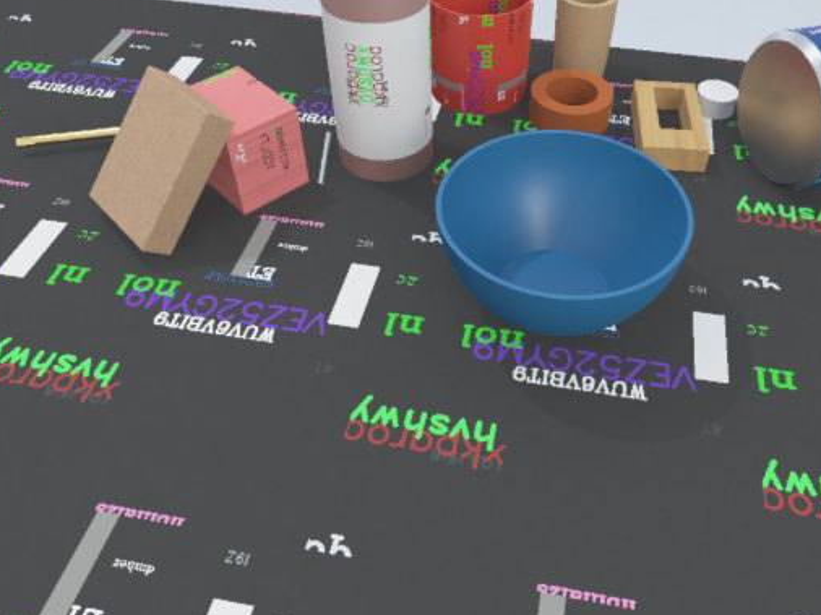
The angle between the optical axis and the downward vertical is 42°.
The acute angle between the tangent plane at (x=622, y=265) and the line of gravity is 40°.
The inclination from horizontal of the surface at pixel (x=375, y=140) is 90°.
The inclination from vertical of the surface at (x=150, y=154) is 42°.
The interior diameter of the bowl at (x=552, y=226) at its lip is 10.7 cm.
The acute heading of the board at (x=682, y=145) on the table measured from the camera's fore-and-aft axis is 10°.
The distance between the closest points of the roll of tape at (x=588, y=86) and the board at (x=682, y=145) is 1.5 cm.
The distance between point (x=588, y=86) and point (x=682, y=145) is 7.7 cm.
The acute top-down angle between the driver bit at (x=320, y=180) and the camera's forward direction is 4°.
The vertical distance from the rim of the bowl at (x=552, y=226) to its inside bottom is 5.3 cm.
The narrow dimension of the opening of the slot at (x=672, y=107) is 1.9 cm.
